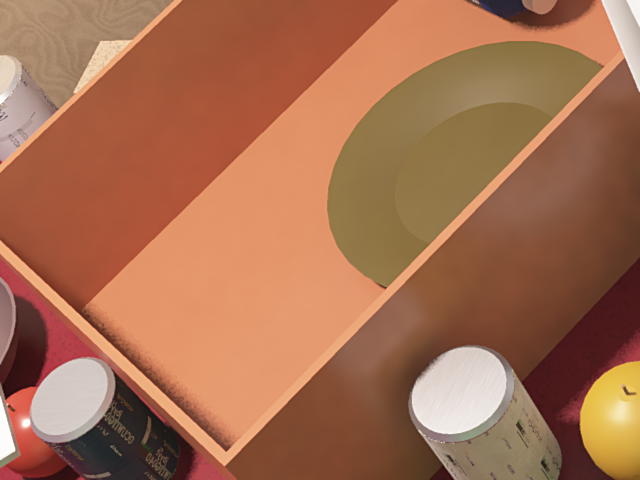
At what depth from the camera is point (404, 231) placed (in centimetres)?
129.2

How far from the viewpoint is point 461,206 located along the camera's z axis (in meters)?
1.28

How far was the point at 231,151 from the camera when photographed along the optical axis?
143.1 centimetres

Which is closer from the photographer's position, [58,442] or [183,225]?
[58,442]

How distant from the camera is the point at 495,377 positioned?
1.04 metres

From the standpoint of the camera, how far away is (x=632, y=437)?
3.350 feet

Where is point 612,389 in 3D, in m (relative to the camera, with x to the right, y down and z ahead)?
(0.191, 0.097, 1.040)

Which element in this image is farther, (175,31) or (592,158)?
(175,31)

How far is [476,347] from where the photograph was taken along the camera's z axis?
106.3 cm

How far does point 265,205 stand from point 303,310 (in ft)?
0.43

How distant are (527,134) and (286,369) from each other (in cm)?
27.4

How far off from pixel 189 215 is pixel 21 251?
160 mm

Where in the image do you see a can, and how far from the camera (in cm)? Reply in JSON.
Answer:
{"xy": [102, 425], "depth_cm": 117.6}

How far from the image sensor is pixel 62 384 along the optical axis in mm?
1205

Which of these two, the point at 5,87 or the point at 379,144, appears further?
the point at 5,87

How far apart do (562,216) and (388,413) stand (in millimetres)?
183

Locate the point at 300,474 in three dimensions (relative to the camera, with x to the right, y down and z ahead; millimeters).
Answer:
(-13, 156, 1062)

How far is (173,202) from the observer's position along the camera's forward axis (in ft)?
4.64
